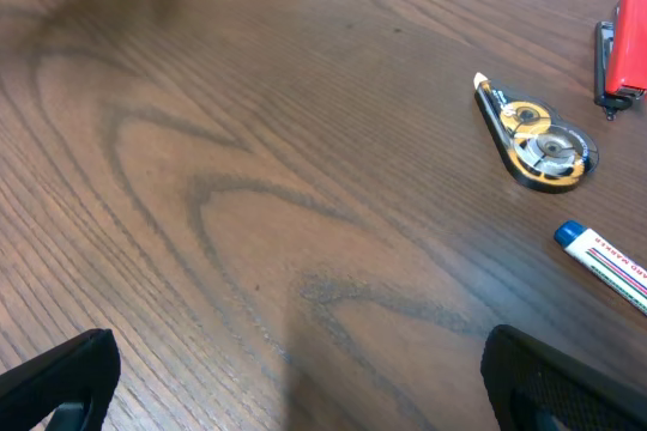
**For the next grasp on the blue-capped marker near (639, 286), shift left or shift right?**
right

**remaining TCP advance to the blue-capped marker near (639, 286) in centimeters? Digits only.**
7.8

